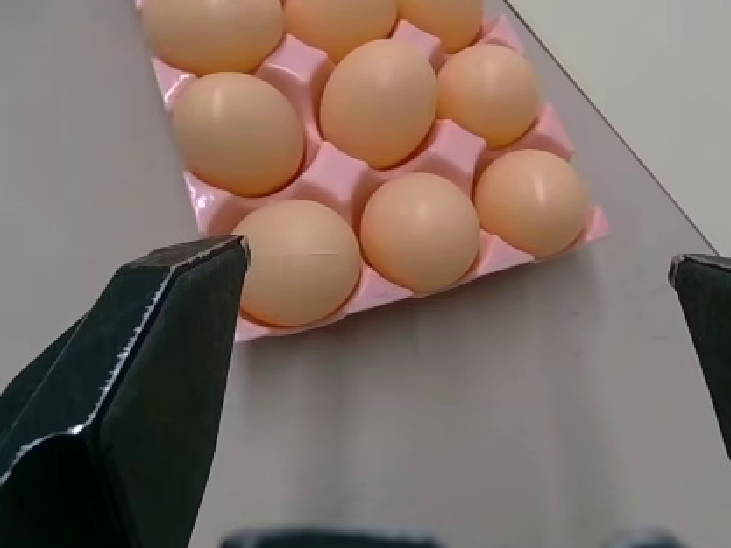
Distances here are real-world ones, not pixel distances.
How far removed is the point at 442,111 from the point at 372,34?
39mm

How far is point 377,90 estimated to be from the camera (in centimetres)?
22.6

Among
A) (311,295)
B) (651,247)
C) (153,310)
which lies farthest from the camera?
(651,247)

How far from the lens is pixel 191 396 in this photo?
0.080 metres

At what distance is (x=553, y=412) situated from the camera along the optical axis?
228 millimetres

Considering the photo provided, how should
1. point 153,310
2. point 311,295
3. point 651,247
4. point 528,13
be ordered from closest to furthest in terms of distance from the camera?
point 153,310 < point 311,295 < point 651,247 < point 528,13

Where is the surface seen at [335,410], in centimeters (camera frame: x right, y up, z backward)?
(-0.9, -4.2, -22.0)

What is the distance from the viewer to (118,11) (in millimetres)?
280

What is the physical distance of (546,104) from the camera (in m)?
0.247

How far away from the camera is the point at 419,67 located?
229 mm

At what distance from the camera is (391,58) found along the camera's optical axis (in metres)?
0.227

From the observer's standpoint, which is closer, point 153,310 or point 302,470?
point 153,310

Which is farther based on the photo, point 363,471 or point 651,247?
point 651,247

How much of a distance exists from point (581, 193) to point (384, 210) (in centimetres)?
6.7

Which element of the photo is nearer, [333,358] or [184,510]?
[184,510]

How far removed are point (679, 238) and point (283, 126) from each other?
16.4 centimetres

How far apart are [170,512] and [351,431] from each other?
0.481ft

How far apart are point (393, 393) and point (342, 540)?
0.573 feet

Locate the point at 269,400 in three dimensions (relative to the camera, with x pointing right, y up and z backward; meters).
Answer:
(-0.029, -0.039, -0.219)

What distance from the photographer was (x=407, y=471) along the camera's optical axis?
0.701 ft

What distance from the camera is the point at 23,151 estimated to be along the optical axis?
0.803ft

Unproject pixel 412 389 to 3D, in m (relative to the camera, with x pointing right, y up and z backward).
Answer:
(0.015, -0.037, -0.226)

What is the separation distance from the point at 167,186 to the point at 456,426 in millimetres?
130
